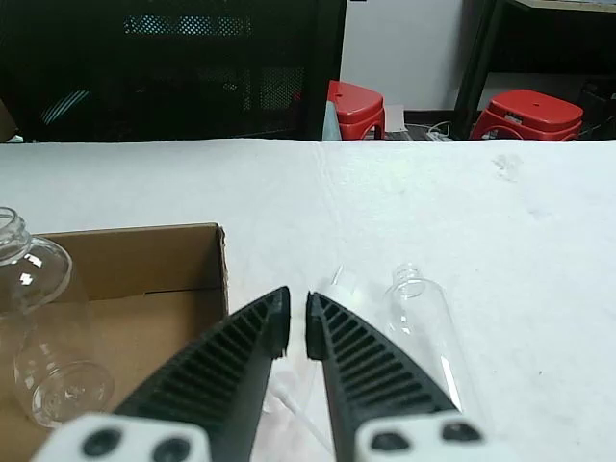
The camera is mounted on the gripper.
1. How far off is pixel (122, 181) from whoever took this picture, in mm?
383mm
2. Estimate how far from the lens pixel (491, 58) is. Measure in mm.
1921mm
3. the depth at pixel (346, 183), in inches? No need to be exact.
16in
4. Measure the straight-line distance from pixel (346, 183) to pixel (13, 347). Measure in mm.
287mm
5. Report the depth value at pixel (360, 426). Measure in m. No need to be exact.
0.08m
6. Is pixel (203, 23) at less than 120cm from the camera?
yes
